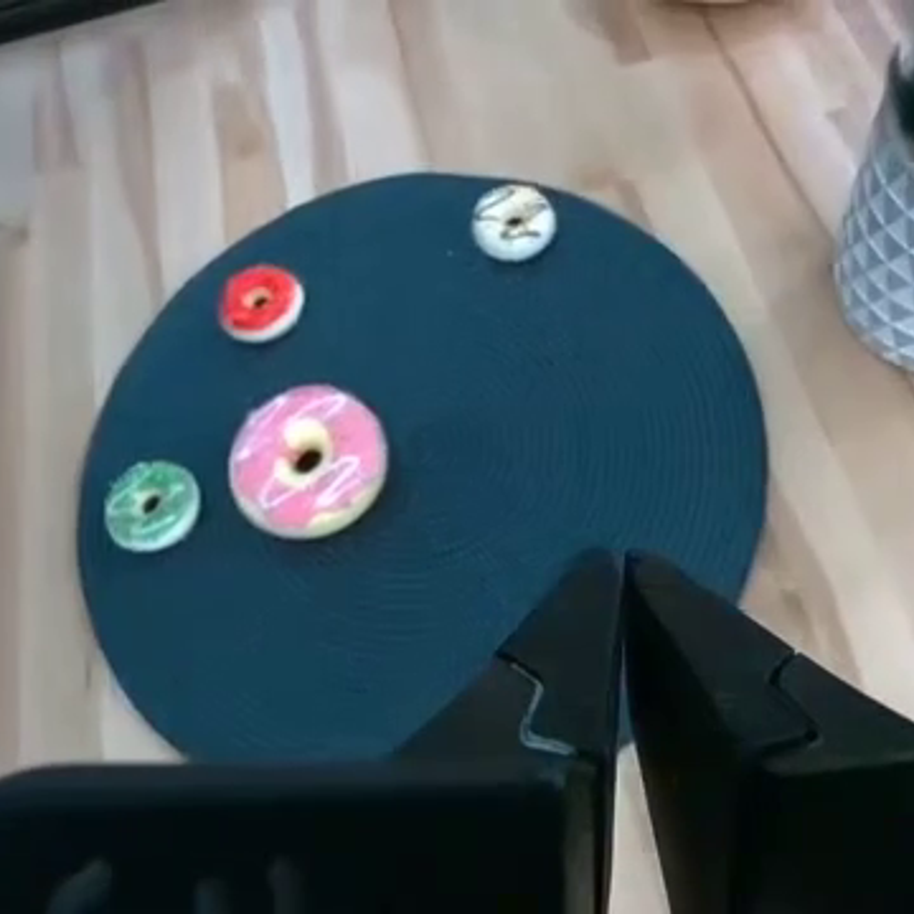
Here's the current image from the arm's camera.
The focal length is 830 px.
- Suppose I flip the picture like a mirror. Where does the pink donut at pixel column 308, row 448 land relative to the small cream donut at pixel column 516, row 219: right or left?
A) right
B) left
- A
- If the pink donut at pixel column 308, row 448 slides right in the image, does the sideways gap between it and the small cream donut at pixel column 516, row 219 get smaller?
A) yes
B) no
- A
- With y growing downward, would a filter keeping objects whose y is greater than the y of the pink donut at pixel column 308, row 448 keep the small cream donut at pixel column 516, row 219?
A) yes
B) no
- B
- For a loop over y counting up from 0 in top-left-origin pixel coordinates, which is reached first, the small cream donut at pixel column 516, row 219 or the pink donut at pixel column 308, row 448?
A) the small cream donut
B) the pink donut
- A
